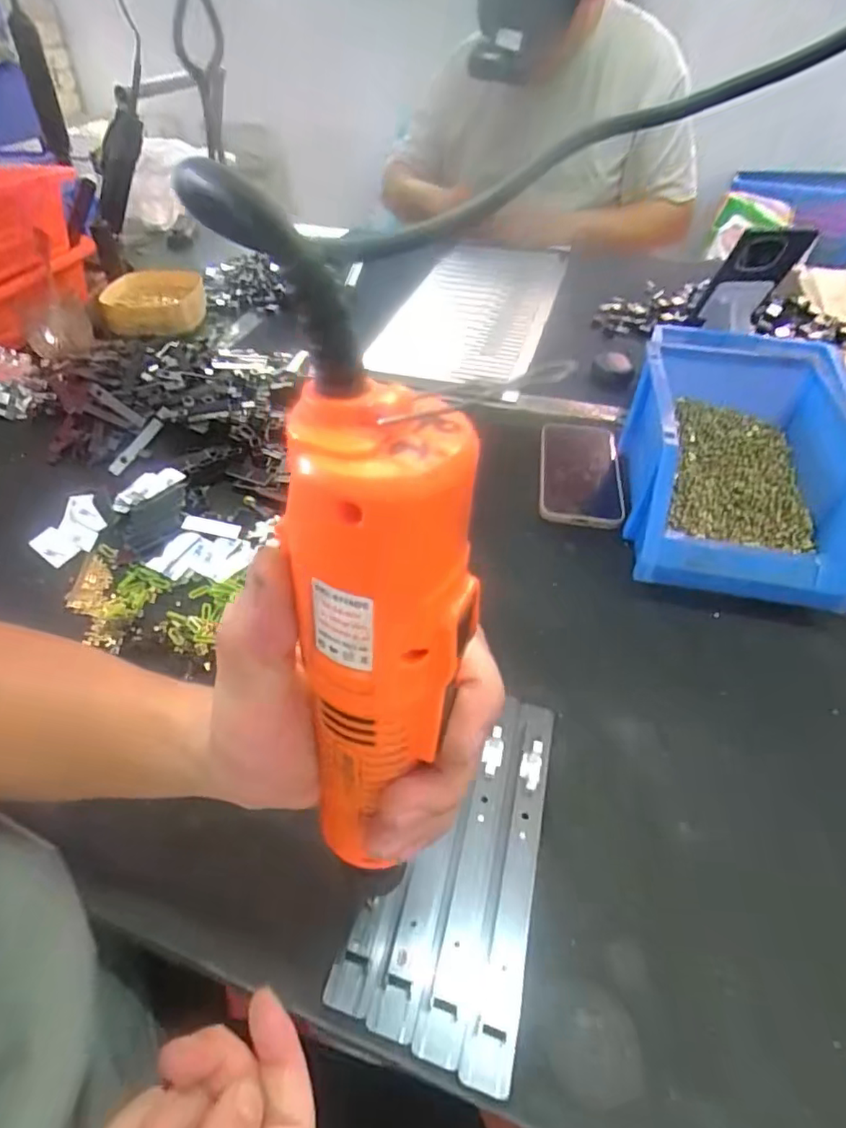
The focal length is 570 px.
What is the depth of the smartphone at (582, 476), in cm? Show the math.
Opposite edges: (582, 424), (582, 527)
Physical span across the view ≈ 10.7 cm
Span in the image = 527 − 424 = 103 px
Depth = focal length × physical span ÷ span in the image = 570 × 10.7 ÷ 103 = 59.2 cm
